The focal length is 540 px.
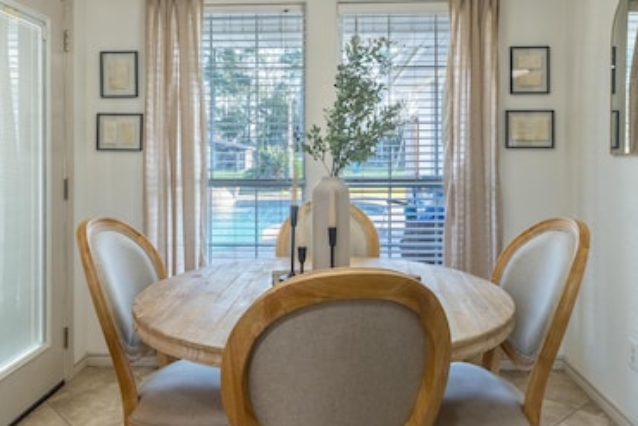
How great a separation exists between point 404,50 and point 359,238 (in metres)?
1.25

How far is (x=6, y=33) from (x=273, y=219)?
166 cm

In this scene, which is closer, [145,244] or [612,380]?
[145,244]

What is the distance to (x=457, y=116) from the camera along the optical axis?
2955 mm

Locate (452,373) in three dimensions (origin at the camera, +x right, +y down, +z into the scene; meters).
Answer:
(0.44, 0.52, 1.82)

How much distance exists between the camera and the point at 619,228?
8.24 ft

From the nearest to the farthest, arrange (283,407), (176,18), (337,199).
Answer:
(283,407) < (337,199) < (176,18)

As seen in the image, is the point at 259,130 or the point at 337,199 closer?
the point at 337,199

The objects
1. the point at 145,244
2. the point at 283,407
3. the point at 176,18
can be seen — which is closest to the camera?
the point at 283,407

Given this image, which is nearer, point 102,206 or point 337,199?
point 337,199

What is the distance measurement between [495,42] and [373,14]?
71cm

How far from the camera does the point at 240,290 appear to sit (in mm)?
1808

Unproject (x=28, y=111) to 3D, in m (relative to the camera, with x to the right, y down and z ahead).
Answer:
(-1.43, -0.50, 2.60)

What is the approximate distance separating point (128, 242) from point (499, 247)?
78.6 inches

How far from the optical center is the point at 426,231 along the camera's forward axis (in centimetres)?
316

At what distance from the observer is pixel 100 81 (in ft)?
10.2

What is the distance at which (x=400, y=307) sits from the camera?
1055 millimetres

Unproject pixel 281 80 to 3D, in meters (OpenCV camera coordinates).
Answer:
(-0.22, -0.79, 3.09)

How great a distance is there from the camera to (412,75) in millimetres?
3049

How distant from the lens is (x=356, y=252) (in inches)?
97.6

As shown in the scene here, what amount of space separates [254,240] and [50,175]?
1155 millimetres

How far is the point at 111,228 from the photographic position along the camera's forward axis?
1919 mm

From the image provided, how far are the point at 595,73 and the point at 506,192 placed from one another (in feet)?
2.60
